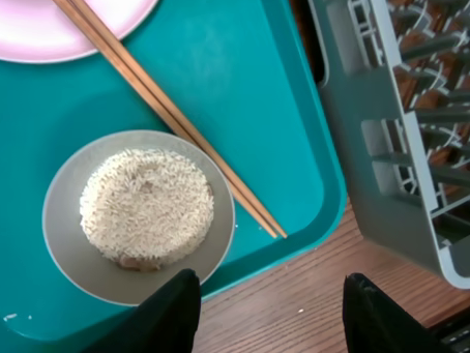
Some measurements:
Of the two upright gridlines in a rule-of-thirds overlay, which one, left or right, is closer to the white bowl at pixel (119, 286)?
left
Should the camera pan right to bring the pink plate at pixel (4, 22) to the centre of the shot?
no
